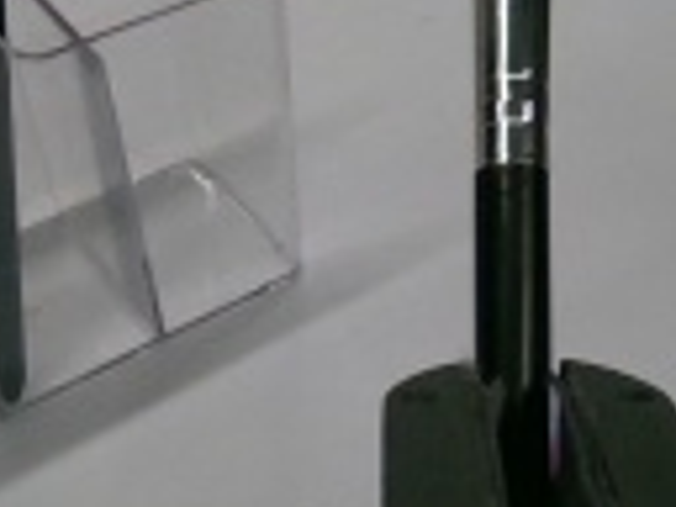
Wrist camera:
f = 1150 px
Q: I'd like the distance from the camera to point [446, 435]. A rough figure will do.
A: Estimated at 0.09 m.
Q: If I'm looking through this camera, how far away is the brush at [509, 81]? A rough figure will do.
A: 0.10 m.
Q: From the camera, how far is point [615, 198]? A rough figure will do.
A: That's 0.31 m.
Q: Which object has the greater depth, point [166, 208] or point [541, 404]?
A: I'd go with point [166, 208].
Q: What's the distance from my viewpoint to point [499, 266]? A rough figure will do.
A: 0.09 m.
Q: I'd like to know the distance between point [71, 18] and the brush at [509, 81]. A rough figure will do.
A: Close to 0.20 m.
Q: Is point [71, 18] less than 0.1 m from the camera? (Y/N)
A: N
